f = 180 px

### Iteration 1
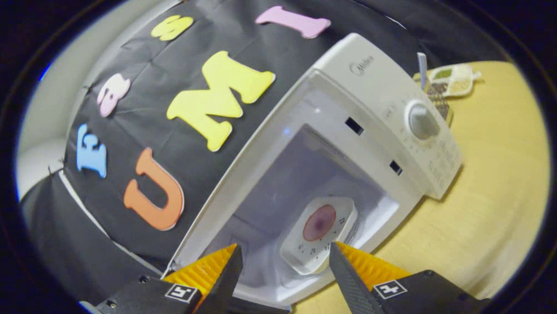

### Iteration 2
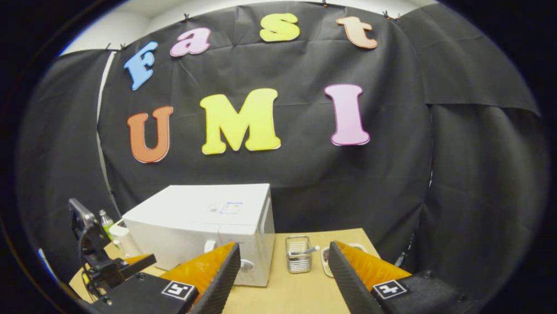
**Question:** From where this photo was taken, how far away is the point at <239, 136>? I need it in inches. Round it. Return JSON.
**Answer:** {"answer_in": 31}

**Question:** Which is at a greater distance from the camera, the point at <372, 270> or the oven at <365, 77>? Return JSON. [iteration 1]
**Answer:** {"answer": "oven at <365, 77>"}

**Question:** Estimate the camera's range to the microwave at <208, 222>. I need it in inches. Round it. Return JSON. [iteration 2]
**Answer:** {"answer_in": 14}

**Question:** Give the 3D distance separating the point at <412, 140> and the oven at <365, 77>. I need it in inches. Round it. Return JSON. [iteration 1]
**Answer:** {"answer_in": 3}

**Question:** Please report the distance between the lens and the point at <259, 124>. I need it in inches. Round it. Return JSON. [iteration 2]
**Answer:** {"answer_in": 30}

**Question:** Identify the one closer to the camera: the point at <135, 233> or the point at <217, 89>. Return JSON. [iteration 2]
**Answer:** {"answer": "point at <135, 233>"}

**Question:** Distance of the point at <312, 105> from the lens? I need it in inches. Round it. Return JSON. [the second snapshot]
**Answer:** {"answer_in": 29}

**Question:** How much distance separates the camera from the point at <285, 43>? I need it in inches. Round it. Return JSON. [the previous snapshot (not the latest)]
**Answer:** {"answer_in": 22}

